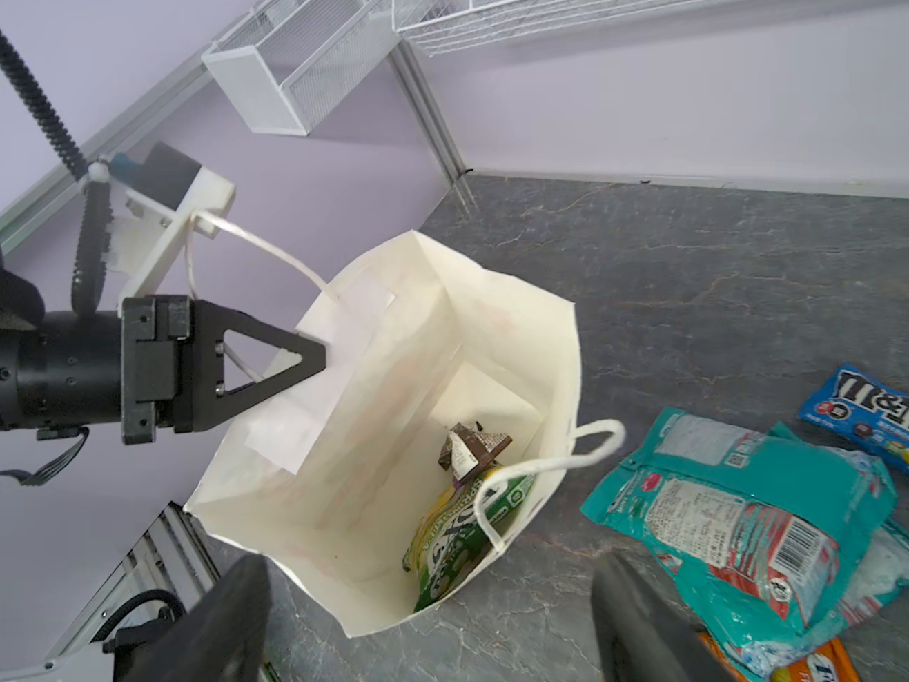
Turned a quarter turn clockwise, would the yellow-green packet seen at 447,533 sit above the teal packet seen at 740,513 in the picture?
Yes.

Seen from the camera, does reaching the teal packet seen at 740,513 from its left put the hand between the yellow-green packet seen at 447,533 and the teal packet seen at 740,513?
Yes.

